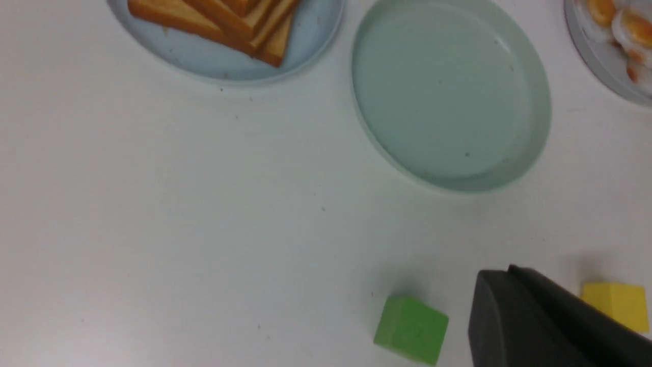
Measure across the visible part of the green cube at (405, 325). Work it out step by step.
True size ≈ 4.6 cm
Edges: (380, 317), (443, 338)
Size in the image = √((443 - 380)² + (338 - 317)²) = 66 px
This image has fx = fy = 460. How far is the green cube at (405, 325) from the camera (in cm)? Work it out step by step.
Depth = focal length · true size / size in the image = 460 · 4.6 / 66 = 32.1 cm
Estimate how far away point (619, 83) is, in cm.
46.2
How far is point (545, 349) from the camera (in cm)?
7.9
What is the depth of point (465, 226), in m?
0.378
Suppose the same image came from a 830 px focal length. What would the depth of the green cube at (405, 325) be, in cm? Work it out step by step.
Depth = focal length · true size / size in the image = 830 · 4.6 / 66 = 57.8 cm
